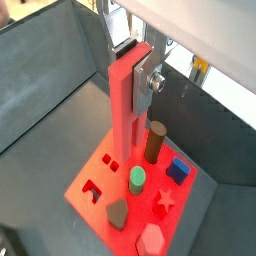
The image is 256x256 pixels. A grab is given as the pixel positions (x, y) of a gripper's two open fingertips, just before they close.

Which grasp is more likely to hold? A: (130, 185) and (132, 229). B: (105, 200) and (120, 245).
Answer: B

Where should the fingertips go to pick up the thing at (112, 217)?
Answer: [[101, 218], [132, 217]]

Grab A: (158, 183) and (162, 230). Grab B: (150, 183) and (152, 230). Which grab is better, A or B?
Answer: A

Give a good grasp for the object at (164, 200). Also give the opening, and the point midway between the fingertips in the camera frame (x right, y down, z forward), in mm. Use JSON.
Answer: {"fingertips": [[151, 192], [171, 218]], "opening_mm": 56, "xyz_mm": [77, 123, 331]}

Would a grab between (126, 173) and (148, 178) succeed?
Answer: Yes

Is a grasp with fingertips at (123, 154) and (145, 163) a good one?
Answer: No

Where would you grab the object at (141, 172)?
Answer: [[124, 178], [148, 187]]

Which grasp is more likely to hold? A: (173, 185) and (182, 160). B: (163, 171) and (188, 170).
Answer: A

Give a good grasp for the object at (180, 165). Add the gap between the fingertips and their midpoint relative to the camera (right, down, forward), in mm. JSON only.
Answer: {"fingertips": [[166, 162], [187, 184]], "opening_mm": 57, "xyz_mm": [120, 79, 362]}

